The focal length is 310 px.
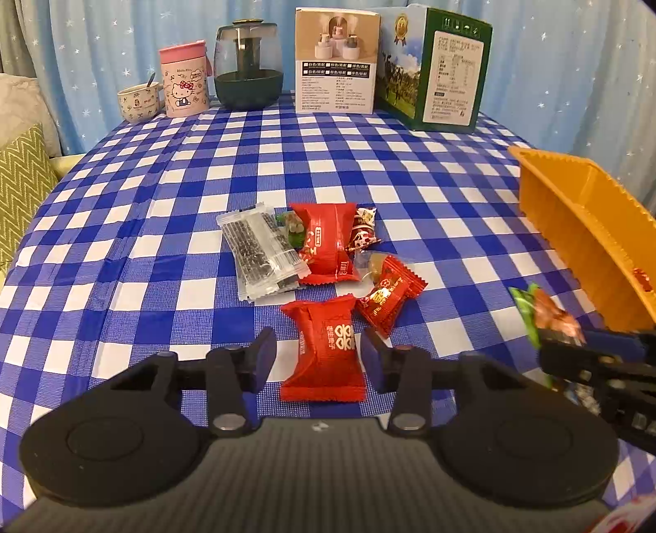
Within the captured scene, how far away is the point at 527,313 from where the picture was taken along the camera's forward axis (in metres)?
0.154

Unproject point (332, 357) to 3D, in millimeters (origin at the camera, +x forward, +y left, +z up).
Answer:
(154, -2, -47)

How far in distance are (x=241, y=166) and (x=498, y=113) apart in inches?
30.48

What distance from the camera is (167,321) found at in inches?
7.37

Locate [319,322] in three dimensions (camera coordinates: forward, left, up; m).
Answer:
(0.163, 0.004, -0.030)

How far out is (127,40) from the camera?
57.0 centimetres

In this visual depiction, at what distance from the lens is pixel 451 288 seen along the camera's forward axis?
22.3cm

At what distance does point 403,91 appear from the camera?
16.89 inches

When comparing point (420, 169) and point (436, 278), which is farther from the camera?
point (420, 169)

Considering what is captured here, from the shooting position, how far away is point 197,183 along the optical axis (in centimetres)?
30.1

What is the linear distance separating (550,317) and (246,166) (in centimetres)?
32.1

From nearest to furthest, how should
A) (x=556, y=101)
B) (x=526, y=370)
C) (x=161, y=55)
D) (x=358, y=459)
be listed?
(x=358, y=459) → (x=526, y=370) → (x=161, y=55) → (x=556, y=101)

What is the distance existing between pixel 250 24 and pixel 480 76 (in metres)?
0.391

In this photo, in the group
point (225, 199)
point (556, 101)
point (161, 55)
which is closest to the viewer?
point (225, 199)

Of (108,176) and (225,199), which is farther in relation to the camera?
(108,176)

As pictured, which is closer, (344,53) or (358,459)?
(358,459)

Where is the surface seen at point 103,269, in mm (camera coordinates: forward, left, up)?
(211, 191, -4)

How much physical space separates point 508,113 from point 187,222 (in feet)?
2.897

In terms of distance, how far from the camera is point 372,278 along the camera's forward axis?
0.729ft

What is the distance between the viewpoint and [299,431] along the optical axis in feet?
0.191

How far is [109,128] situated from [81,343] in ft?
3.438

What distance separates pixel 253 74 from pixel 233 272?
424mm

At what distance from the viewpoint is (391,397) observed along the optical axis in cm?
16.3
